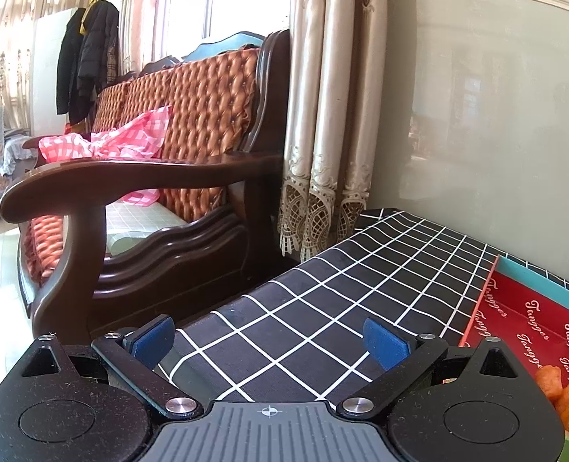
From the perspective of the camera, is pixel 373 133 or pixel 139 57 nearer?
pixel 373 133

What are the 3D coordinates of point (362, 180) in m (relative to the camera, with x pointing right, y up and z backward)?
(0.156, 0.102, -0.585)

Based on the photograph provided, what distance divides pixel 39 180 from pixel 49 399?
40.0 cm

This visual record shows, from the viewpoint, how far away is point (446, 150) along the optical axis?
522mm

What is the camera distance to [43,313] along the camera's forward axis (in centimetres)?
37.8

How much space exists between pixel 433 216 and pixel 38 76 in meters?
3.005

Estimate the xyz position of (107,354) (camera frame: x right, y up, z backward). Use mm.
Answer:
(-53, -37, -73)

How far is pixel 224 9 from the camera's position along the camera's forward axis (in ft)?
3.146

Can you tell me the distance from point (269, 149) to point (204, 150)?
18.1cm

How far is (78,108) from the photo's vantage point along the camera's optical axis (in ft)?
5.007

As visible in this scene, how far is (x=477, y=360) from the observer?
0.234 ft

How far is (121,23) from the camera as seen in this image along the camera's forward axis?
4.324 ft

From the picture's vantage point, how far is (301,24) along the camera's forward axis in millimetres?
516

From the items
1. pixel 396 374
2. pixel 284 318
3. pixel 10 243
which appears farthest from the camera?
pixel 10 243

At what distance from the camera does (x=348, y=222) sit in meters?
0.608

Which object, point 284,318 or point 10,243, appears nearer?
point 284,318

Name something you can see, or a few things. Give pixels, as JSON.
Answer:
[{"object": "box", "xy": [532, 322]}, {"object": "dark wooden sofa", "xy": [156, 193]}]

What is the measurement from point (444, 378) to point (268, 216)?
0.634 metres
